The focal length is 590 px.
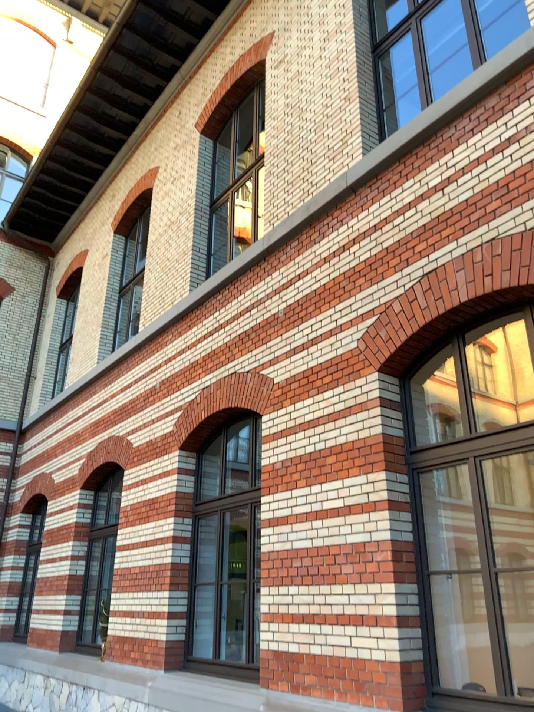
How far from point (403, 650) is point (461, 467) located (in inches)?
51.1

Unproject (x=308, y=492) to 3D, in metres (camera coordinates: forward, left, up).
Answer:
(4.88, -0.35, -1.19)

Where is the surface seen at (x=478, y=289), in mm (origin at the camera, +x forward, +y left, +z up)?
(4141, -1492, 416)

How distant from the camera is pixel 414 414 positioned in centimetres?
463

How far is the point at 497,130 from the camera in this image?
14.1 feet

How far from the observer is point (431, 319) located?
173 inches

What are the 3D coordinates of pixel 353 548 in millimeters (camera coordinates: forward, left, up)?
(4418, -654, -1493)

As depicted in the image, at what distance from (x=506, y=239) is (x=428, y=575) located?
2.38 metres

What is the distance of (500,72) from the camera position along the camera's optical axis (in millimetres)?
4344

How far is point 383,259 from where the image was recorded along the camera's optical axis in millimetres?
4902

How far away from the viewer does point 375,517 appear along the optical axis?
4363mm

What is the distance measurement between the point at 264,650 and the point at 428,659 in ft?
4.95

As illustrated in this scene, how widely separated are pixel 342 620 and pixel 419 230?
3027 millimetres

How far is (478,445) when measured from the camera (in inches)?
161

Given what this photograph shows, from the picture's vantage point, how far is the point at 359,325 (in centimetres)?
494

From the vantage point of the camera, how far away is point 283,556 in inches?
196
